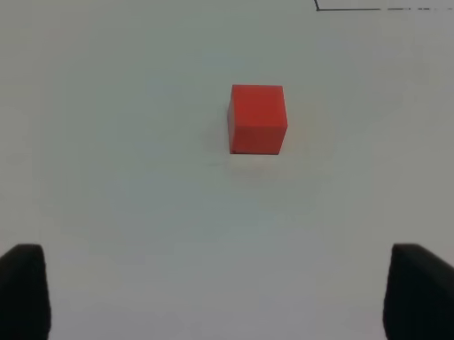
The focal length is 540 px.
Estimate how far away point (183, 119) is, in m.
0.423
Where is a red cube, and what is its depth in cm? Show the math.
Pixel: (257, 119)
Opposite edges: (257, 85), (257, 154)
Apparent span = 154 - 85 = 69 px
True span ~ 5.1 cm
Depth = focal length * true span / apparent span = 540 * 5.1 / 69 = 39.9 cm
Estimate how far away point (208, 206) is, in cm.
37.4
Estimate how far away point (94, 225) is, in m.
0.358
